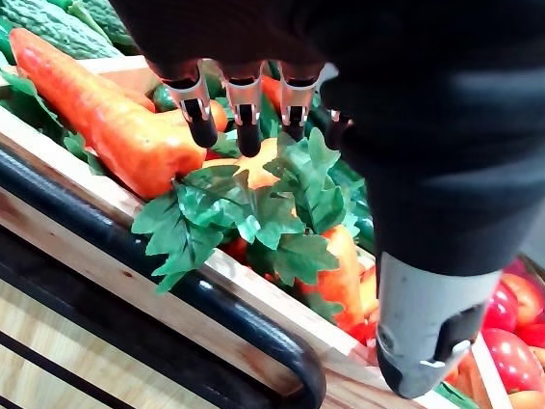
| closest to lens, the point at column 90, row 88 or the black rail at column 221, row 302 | black rail at column 221, row 302 |
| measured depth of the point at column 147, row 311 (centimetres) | 20.3 |
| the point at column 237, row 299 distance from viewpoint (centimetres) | 17.0 |
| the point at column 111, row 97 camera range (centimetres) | 19.0 |
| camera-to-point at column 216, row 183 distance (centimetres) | 17.7 |
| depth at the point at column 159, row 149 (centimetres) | 16.9 |
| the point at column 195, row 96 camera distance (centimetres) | 13.3 |
